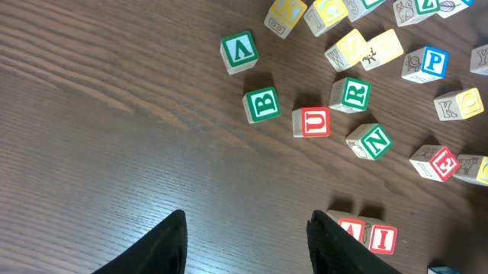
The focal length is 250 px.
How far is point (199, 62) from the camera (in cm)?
26.8
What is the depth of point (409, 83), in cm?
30.2
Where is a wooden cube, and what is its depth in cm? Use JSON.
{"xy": [310, 118], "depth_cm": 25.3}
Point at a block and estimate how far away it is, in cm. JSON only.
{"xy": [425, 63], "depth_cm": 27.1}
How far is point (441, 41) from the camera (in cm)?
30.7
